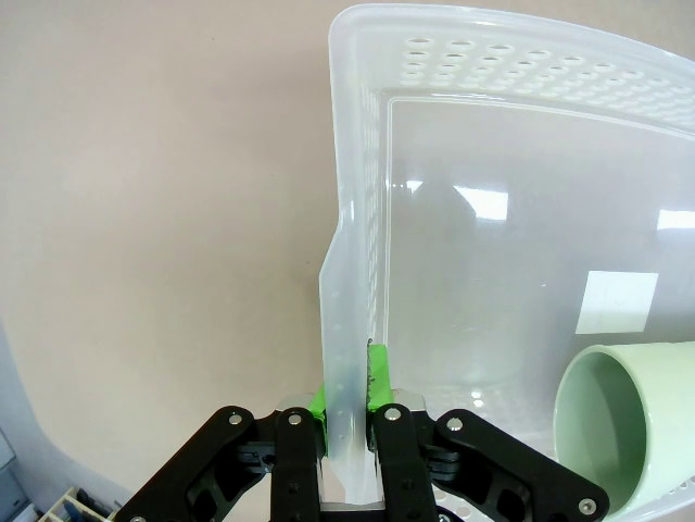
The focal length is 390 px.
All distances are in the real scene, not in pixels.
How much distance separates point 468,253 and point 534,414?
12.6 cm

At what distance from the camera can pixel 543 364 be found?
0.732ft

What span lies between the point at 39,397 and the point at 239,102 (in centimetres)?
44.4

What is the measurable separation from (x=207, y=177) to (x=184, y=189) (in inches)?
0.79

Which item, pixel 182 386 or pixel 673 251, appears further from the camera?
pixel 182 386

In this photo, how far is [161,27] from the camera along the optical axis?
7.89 inches

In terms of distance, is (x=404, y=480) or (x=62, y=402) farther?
(x=62, y=402)

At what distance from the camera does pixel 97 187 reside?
248 millimetres

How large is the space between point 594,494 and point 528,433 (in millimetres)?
195

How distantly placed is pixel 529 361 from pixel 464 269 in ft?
0.252

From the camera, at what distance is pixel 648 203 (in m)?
0.180

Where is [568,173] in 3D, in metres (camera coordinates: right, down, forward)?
(0.120, -0.050, 0.186)

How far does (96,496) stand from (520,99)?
0.663 metres

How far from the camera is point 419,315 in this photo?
0.739 feet

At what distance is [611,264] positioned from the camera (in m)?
0.196

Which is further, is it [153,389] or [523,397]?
[153,389]

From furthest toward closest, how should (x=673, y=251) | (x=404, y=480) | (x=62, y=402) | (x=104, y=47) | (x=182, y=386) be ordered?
(x=62, y=402), (x=182, y=386), (x=104, y=47), (x=673, y=251), (x=404, y=480)

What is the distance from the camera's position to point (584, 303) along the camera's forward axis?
0.678 ft

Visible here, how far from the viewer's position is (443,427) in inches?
3.92

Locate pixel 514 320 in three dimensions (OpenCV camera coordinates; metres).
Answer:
(0.099, 0.032, 0.218)

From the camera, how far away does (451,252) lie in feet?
0.692

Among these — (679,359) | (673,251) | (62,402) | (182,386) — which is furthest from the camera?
(62,402)

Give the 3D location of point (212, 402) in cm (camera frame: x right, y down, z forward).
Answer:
(-10.5, 10.6, 28.2)
